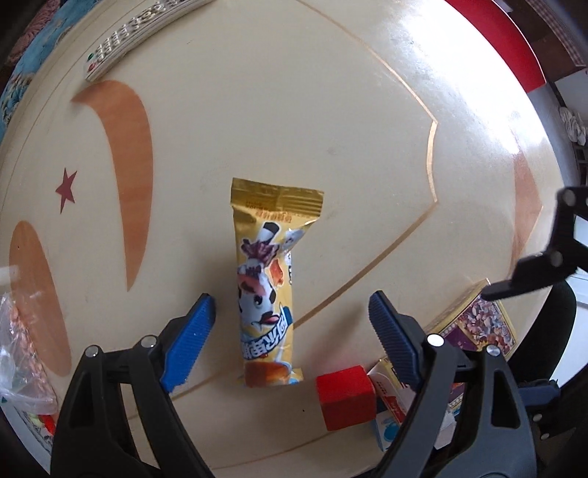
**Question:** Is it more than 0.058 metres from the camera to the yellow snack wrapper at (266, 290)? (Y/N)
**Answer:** Y

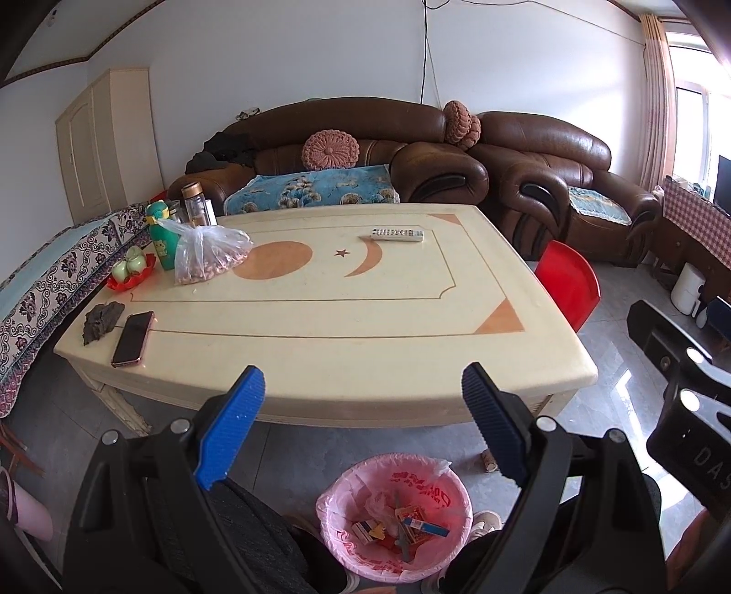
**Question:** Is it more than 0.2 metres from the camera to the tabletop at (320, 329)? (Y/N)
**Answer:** Y

